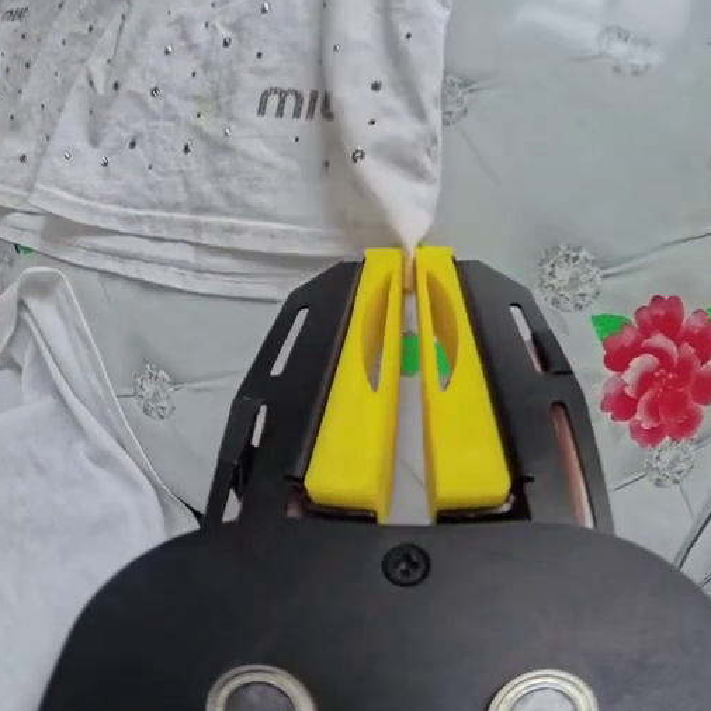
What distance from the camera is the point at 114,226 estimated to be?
218 millimetres

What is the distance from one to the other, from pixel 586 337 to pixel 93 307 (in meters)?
0.298

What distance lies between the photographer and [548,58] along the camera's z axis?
0.505 ft

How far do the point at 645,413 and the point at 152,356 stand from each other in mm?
283

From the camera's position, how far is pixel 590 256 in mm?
171

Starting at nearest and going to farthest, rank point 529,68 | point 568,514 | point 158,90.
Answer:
point 568,514 → point 529,68 → point 158,90

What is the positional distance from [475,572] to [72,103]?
34.9 centimetres

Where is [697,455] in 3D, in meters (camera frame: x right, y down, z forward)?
(0.192, 0.071, 0.174)

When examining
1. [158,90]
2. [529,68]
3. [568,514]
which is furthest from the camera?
[158,90]

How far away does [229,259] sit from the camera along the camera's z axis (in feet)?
0.680

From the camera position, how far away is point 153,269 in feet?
0.721

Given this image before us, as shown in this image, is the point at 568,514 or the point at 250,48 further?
the point at 250,48

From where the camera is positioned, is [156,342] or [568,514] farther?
[156,342]

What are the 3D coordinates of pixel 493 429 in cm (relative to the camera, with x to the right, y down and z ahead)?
(2.5, 1.5, 7.1)

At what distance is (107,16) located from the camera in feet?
0.668

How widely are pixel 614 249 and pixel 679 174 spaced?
0.062 metres

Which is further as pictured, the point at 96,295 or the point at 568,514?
the point at 96,295

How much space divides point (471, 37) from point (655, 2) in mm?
134

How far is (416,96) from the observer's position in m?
0.160

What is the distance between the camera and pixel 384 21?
15.7cm

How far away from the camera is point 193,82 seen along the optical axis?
192 mm

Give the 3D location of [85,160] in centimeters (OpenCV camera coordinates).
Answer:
(-19.1, -12.0, 21.4)

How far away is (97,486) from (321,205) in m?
0.249
